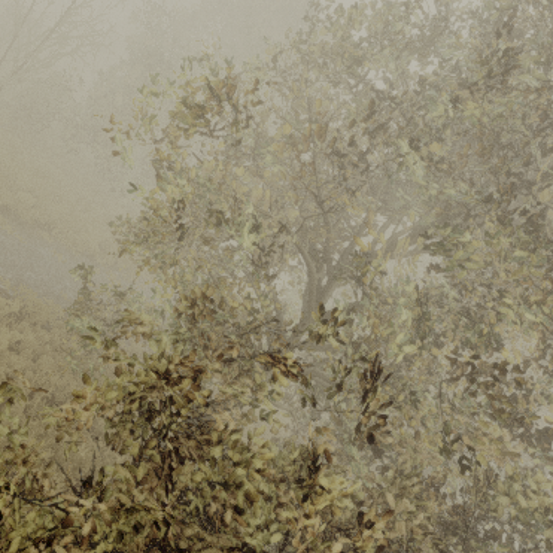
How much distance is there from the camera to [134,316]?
4601 mm

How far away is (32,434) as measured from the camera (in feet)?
28.3

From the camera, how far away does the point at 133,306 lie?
1052cm

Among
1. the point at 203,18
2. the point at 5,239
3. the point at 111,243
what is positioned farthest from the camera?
the point at 203,18

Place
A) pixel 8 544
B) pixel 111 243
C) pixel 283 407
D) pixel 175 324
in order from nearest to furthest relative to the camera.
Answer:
pixel 8 544 < pixel 175 324 < pixel 283 407 < pixel 111 243

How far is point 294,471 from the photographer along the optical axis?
539 centimetres

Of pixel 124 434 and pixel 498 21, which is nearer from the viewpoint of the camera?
pixel 124 434

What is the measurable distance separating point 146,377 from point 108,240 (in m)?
15.7

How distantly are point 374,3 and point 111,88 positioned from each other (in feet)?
52.1

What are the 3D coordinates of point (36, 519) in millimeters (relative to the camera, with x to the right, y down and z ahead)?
(-1886, 1870, 3742)

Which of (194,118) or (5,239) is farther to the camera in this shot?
(5,239)

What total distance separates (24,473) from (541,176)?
6.24m

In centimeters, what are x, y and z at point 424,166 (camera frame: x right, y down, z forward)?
(197, -154, 667)

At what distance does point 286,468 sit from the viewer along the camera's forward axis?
529 cm

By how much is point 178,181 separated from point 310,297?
385 cm

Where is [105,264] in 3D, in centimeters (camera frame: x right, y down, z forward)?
(-646, -49, 1723)

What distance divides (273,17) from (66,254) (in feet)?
45.4

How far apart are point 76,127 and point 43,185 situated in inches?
213

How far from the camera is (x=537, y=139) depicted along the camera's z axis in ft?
17.2

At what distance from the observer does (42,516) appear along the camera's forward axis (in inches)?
149

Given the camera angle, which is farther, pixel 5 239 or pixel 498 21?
pixel 5 239

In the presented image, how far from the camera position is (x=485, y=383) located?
5.24m

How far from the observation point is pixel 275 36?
20.7 metres
